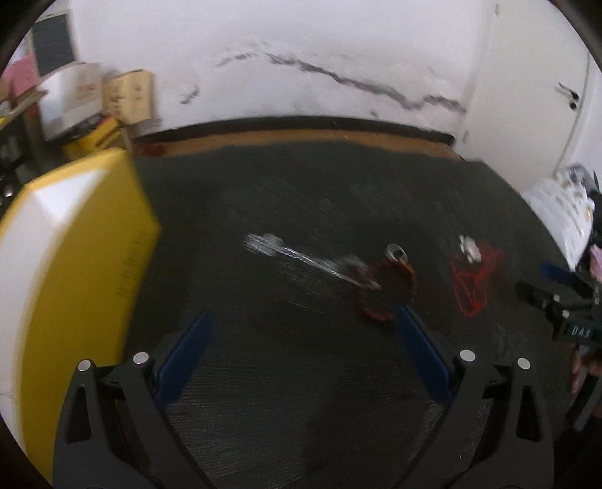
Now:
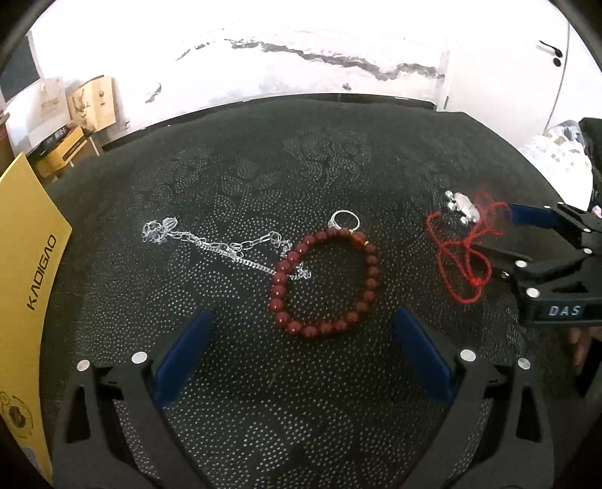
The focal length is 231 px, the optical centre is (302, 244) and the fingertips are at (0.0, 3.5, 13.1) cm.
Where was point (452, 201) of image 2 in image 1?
[464, 244]
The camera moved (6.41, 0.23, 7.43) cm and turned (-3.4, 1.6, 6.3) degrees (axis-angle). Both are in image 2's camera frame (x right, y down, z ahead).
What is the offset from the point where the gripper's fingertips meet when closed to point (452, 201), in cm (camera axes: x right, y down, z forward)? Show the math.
In image 1: (464, 244)
Lens distortion: too large to triangulate
Depth by eye: about 16.8 cm
Right of the camera: about 13.1 cm
Down from the camera: about -3.7 cm
Offset = (right, down, depth) - fingertips = (13.1, -3.7, 16.8) - (0.0, 3.5, 13.1) = (13.1, -7.2, 3.7) cm
Between the fingers? no
